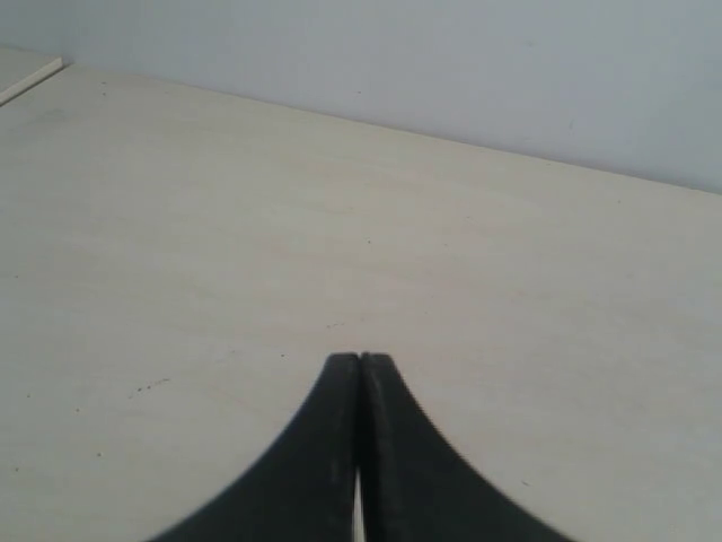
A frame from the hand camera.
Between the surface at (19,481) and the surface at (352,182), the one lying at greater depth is the surface at (352,182).
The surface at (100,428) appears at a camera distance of 11.6 inches.
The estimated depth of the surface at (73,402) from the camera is 12.0 inches.
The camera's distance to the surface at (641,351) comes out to 16.4 inches.
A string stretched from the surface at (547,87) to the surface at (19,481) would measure 23.9 inches.
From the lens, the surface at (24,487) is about 10.4 inches away.
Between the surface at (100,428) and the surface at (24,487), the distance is 1.6 inches.
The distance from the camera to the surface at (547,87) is 25.2 inches.
